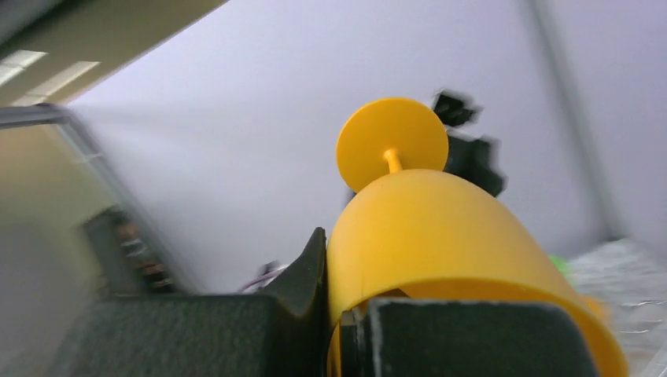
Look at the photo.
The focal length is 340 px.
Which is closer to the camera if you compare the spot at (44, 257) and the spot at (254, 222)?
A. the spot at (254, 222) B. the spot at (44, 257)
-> A
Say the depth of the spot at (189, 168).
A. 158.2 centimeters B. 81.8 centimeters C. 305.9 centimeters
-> B
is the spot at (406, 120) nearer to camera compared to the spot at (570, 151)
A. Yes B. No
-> A
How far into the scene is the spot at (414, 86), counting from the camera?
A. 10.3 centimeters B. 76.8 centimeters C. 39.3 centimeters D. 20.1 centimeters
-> B
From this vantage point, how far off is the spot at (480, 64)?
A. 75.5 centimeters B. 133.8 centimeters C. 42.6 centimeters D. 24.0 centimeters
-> A
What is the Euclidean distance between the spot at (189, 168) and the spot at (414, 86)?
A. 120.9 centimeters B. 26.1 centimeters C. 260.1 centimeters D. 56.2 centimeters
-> D
